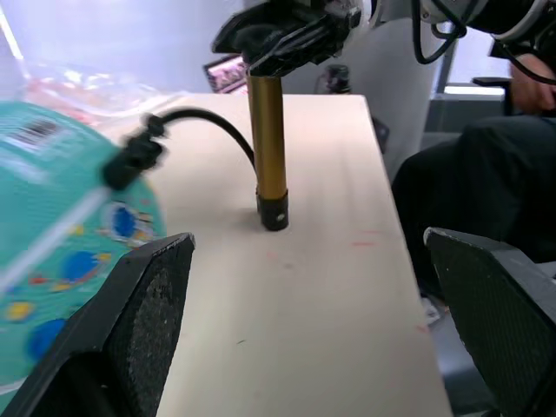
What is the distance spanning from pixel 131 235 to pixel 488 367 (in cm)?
17.9

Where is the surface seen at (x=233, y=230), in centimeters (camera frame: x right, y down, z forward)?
(-4.3, 2.2, 33.1)

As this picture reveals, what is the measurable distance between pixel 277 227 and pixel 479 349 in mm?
254

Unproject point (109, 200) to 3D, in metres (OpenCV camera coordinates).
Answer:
(-0.093, -0.004, 0.187)

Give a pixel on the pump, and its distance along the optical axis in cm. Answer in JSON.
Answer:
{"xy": [268, 148], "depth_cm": 28.4}

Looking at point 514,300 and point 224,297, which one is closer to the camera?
point 514,300

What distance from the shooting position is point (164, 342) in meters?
0.075

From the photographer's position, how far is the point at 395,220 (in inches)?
13.38

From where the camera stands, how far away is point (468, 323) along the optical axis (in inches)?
3.21

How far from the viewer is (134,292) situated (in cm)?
6.4

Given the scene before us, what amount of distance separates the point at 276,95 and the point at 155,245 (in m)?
0.194

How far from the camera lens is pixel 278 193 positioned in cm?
30.9

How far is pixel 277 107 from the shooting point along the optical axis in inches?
10.29

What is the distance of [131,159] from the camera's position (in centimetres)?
18.7

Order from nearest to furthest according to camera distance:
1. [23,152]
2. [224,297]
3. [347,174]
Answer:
[23,152]
[224,297]
[347,174]

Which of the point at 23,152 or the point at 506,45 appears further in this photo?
the point at 506,45

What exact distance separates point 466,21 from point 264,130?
0.214m

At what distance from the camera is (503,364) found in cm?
6.9
